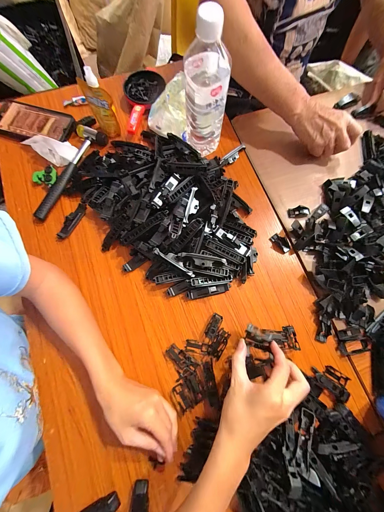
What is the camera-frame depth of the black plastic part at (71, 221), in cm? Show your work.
Edge pixels: (84, 203), (58, 239)
Real size across the line of sight ≈ 8.4 cm
Apparent size = sqrt((84 - 58)^2 + (239 - 203)^2) = 44 px
Focal length ≈ 200 px
Distance = focal length * real size / apparent size = 200 * 8.4 / 44 = 38.2 cm
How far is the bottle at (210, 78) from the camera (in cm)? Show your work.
Edge pixels: (207, 1), (207, 156)
Real size across the line of sight ≈ 25.4 cm
Apparent size = 156 - 1 = 155 px
Distance = focal length * real size / apparent size = 200 * 25.4 / 155 = 32.8 cm
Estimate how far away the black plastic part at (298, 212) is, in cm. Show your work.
Edge pixels: (287, 214), (309, 209)
Real size across the line of sight ≈ 4.5 cm
Apparent size = sqrt((309 - 287)^2 + (214 - 209)^2) = 23 px
Distance = focal length * real size / apparent size = 200 * 4.5 / 23 = 39.1 cm
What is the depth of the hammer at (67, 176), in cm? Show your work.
Edge pixels: (95, 129), (41, 222)
Real size across the line of sight ≈ 21.7 cm
Apparent size = sqrt((95 - 41)^2 + (222 - 129)^2) = 108 px
Distance = focal length * real size / apparent size = 200 * 21.7 / 108 = 40.2 cm
